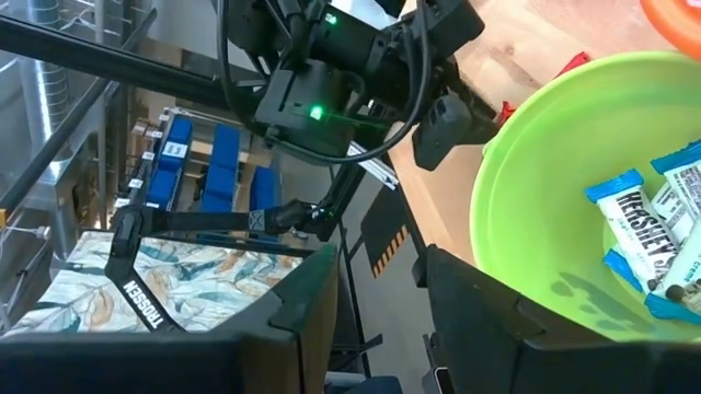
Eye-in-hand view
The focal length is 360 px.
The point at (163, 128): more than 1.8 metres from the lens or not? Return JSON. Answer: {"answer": true}
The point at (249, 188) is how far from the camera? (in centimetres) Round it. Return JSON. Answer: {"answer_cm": 397}
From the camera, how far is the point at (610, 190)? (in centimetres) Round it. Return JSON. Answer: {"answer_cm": 24}
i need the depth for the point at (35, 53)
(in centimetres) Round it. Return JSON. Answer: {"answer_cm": 45}
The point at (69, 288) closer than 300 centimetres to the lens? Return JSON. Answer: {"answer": true}
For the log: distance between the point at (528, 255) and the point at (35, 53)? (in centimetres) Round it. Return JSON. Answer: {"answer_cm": 61}
